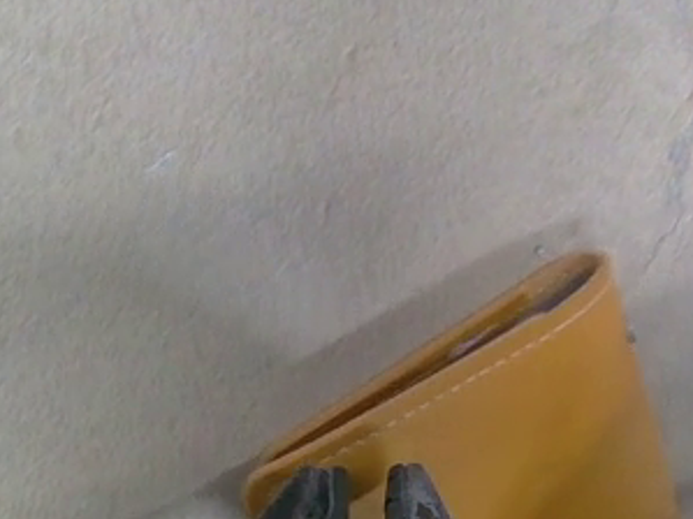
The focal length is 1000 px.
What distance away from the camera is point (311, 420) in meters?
0.166

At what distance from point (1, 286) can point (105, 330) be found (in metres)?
0.016

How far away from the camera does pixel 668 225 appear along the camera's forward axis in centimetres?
19.4

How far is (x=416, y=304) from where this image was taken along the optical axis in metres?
0.171

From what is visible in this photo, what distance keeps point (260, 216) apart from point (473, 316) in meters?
0.045

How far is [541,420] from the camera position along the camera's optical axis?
0.170 meters

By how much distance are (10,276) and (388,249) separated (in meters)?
0.059

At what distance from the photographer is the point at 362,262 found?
0.165 m

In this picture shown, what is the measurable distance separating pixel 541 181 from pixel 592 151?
0.012 meters

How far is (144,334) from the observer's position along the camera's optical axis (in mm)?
151

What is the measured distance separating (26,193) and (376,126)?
5.4cm

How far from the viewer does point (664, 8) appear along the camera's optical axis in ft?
0.600

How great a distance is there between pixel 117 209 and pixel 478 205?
0.062 meters

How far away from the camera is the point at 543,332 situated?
167mm

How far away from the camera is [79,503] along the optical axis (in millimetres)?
151

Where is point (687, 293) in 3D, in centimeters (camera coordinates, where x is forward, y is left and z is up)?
(20.0, -7.0, -0.7)

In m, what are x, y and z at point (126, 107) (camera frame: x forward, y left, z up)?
(0.143, 0.030, 0.021)

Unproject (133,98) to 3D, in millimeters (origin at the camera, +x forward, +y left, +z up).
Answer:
(144, 30, 22)
